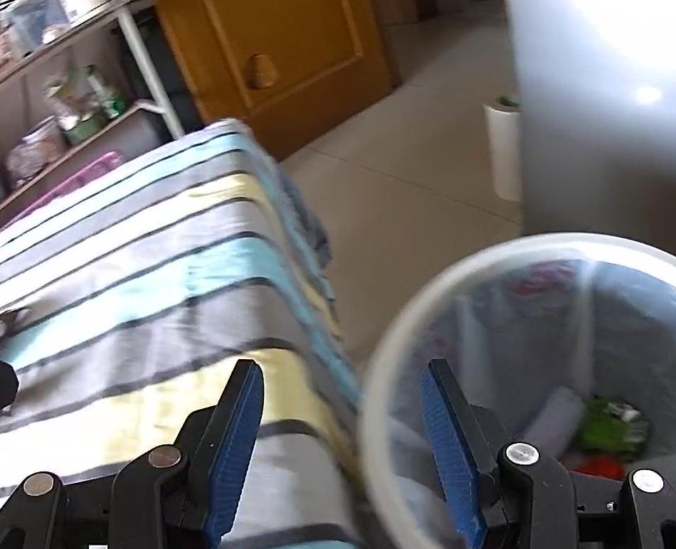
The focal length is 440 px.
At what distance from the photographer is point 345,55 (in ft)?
4.806

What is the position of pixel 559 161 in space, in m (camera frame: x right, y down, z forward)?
(0.386, -0.196, 0.676)

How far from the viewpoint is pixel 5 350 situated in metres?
0.283

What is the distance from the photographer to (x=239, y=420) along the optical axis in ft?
0.314

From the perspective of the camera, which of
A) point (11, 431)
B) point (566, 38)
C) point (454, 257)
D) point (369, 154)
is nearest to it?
point (11, 431)

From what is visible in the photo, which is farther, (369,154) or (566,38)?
(369,154)

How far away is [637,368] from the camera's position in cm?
28.1

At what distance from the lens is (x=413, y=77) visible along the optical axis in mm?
1767

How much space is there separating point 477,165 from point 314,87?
0.646 meters

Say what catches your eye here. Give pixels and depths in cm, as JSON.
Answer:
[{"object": "white foam sleeve", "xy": [554, 415], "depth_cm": 32.0}, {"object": "green wrapper", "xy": [615, 422], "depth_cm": 29.9}]

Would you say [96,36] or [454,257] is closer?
[454,257]

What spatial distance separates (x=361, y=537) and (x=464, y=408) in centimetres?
10.8

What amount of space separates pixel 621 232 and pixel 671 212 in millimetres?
116

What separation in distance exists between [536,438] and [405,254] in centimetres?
70.4

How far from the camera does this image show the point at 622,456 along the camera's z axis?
285mm

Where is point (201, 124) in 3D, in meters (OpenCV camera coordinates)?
(-0.430, -0.471, 1.281)

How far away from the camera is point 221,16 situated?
44.26 inches

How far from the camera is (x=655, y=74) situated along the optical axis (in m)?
0.431
